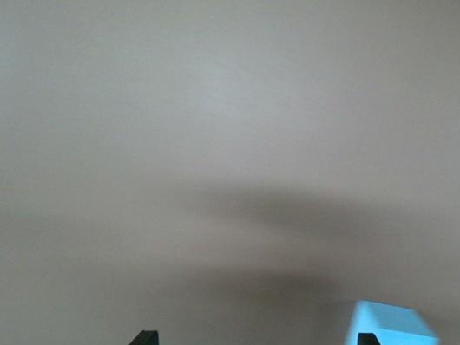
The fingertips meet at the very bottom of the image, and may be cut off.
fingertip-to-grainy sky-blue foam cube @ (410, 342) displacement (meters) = right: 0.13, down: 0.07 and forward: 0.14
